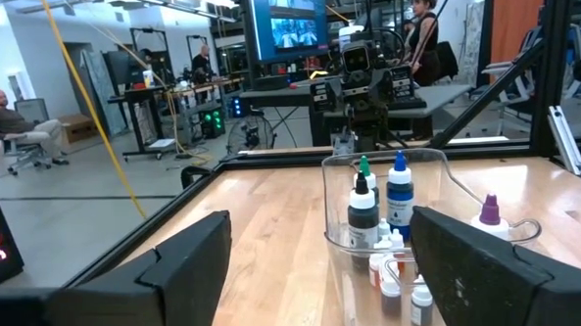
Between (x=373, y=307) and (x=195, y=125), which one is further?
(x=195, y=125)

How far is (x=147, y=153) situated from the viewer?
445.8cm

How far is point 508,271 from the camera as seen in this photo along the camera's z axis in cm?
6.4

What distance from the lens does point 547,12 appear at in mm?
583

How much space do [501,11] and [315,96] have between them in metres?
4.179

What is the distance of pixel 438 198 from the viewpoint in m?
0.464

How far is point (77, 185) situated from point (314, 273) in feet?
13.487

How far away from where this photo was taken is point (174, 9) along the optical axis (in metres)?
4.871

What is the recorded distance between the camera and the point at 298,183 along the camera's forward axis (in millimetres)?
671

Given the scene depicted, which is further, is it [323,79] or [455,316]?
[323,79]

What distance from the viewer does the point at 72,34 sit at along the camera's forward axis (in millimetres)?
4846

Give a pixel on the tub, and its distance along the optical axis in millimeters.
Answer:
[433, 191], 467 millimeters

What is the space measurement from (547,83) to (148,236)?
791mm

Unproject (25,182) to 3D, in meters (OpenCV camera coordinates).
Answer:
(-3.380, 0.250, 3.987)

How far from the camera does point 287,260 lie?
414mm

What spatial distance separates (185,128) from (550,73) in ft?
14.837

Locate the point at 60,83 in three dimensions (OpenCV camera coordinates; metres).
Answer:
(-3.835, -1.323, 5.194)

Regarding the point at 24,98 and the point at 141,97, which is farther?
the point at 24,98
